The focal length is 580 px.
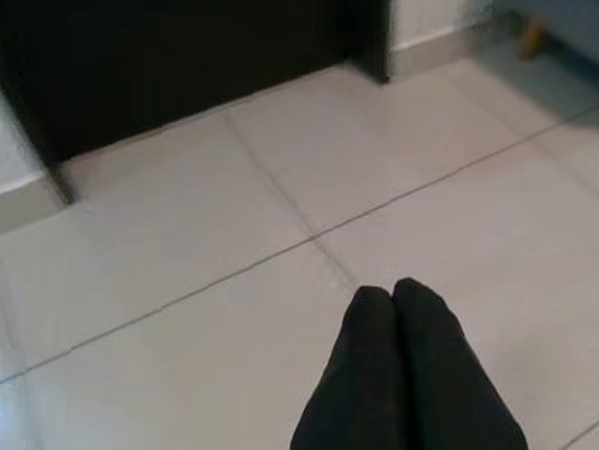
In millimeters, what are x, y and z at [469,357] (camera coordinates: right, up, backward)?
(23, -18, -77)

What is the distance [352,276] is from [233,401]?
0.300 metres

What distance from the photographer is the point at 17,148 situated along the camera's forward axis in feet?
3.648

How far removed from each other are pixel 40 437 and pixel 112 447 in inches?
4.55

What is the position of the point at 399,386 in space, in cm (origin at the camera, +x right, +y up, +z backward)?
(1.3, -2.0, -7.1)

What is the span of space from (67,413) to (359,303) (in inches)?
37.13

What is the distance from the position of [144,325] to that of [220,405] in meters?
0.212

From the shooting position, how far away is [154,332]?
3.277 ft

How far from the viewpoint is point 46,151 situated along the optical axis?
113.9cm

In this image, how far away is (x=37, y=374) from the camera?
972mm

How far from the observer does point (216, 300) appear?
3.373 ft

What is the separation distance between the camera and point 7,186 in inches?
45.21

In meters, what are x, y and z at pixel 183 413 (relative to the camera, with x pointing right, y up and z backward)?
(-0.175, -0.290, -0.894)

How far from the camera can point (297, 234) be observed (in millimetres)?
1115

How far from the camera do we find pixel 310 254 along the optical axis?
1.079m

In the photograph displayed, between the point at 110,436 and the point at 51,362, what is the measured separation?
0.591 ft

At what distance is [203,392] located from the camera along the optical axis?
2.994 feet
